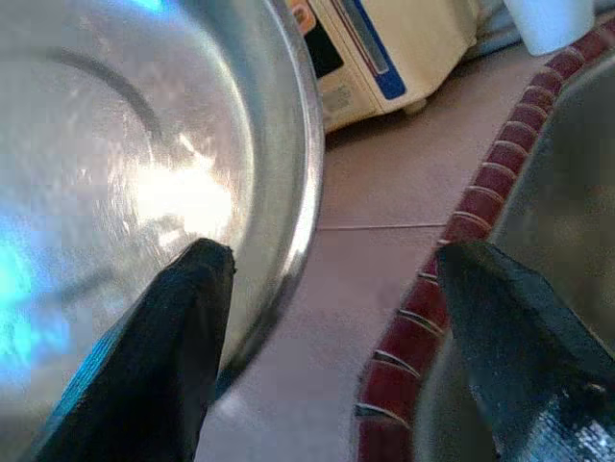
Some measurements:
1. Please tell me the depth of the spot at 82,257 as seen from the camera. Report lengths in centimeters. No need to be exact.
13 cm
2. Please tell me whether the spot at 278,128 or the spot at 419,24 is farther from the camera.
the spot at 419,24
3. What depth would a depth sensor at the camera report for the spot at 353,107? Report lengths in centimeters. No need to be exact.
29 cm
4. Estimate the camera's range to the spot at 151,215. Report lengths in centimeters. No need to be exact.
13 cm
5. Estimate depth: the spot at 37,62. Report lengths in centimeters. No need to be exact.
12 cm
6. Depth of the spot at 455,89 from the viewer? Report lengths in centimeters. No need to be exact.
29 cm
